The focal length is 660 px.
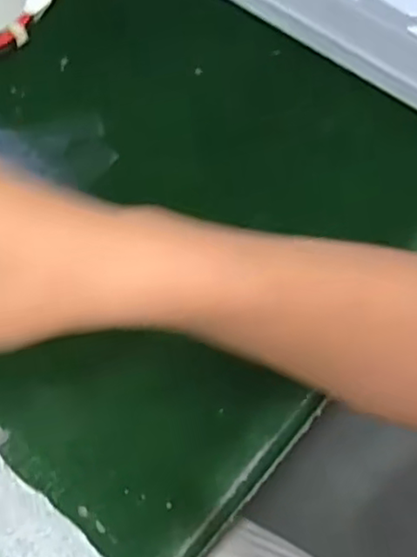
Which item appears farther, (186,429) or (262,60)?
(262,60)

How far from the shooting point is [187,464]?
0.317m

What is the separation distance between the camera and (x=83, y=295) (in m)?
0.217

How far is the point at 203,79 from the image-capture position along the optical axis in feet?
1.402

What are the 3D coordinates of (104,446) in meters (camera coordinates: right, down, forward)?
(-0.051, 0.081, 0.314)

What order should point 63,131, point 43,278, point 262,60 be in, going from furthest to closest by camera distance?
point 262,60
point 63,131
point 43,278

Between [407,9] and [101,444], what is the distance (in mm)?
303

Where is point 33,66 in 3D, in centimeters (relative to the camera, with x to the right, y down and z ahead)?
(-11.1, -13.4, 41.6)

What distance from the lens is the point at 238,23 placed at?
0.453 metres

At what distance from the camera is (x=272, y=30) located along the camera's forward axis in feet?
1.486

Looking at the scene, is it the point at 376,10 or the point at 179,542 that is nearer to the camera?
the point at 179,542

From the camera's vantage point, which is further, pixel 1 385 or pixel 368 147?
pixel 368 147

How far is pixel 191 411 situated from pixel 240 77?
0.222m

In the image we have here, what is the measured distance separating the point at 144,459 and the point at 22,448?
0.193ft

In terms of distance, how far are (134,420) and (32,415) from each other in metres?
0.050

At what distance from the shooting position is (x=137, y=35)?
43.8 cm

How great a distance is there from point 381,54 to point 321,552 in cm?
69.0

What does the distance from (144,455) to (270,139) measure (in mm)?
204

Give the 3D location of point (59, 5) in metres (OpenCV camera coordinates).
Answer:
(-0.099, -0.179, 0.437)

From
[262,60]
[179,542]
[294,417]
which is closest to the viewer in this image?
[179,542]

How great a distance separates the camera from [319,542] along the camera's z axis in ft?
2.932

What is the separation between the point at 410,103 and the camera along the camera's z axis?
1.424ft

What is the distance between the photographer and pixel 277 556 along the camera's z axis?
0.511 m
